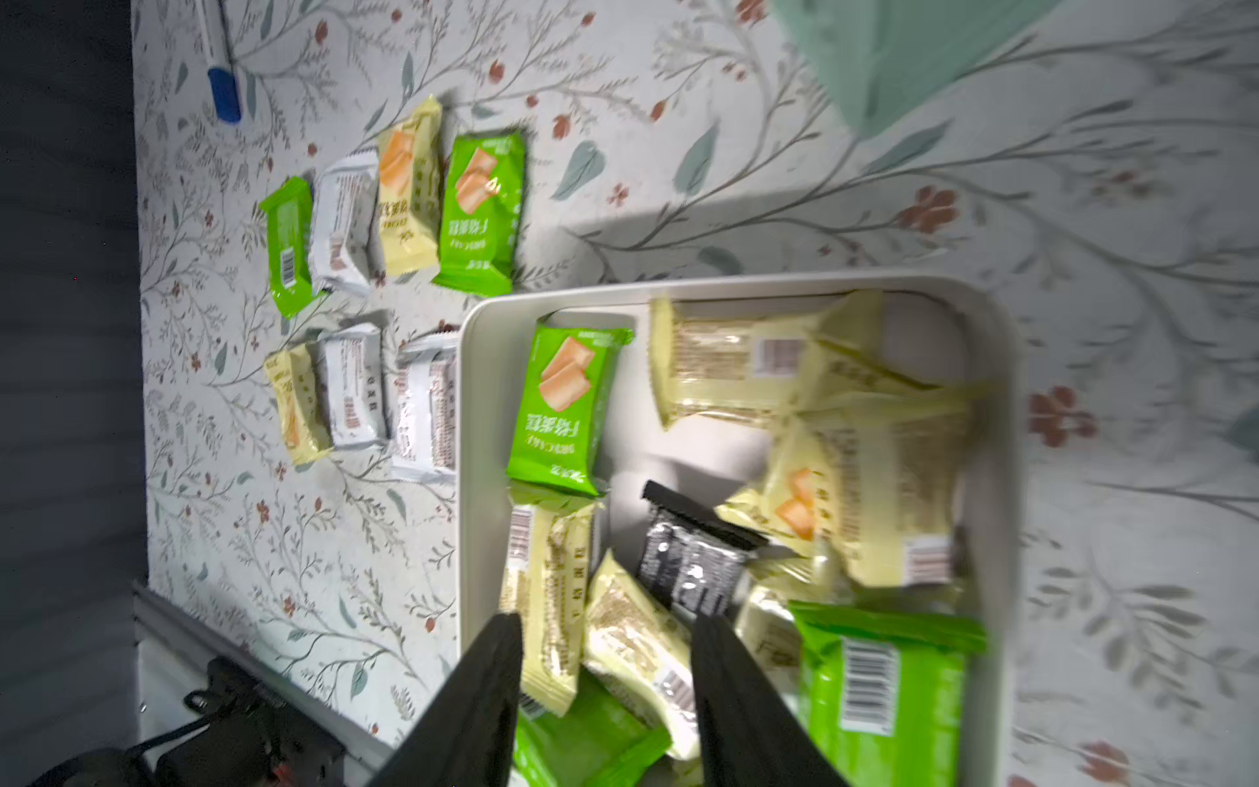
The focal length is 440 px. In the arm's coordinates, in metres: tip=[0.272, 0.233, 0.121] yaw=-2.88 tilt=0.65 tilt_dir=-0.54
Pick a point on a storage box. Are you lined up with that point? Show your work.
Storage box: at (470, 409)
Where the gripper would land if lowered vertically: (719, 520)
Offset right in the image ≈ -0.100 m
Offset up in the image ≈ 0.039 m
Image right, in the arm's axes = (cos(yaw), sin(yaw)) = (cos(-2.88), sin(-2.88)) = (-0.966, -0.259)
Image up, in the arm's axes = (-sin(yaw), cos(yaw)) = (0.259, -0.966)
Move = offset right × image right + offset up × image up = -0.100 × (-0.966, -0.259) + 0.039 × (0.259, -0.966) = (0.107, -0.012) m
Goal = tip + move = (0.272, 0.233) + (0.107, -0.012) = (0.379, 0.221) m
Distance to move = √(0.107² + (-0.012)²) = 0.108 m
Lined up (within 0.02 m)? 0.108 ≥ 0.02, so no
